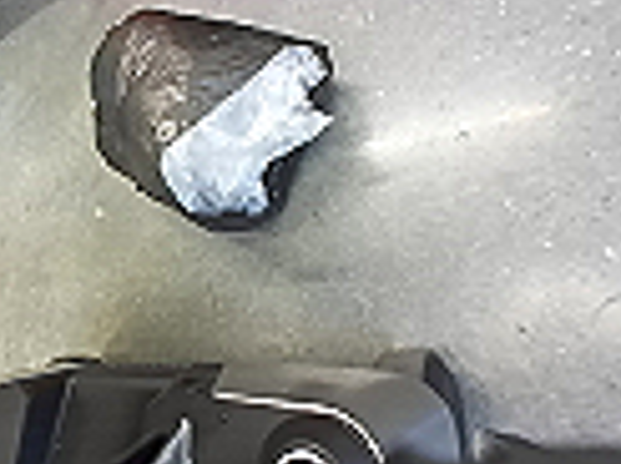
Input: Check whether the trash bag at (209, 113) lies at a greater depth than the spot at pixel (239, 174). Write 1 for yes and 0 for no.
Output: 0
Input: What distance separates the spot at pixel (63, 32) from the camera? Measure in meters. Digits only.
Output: 1.068
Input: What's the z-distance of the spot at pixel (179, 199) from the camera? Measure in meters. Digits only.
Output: 0.559
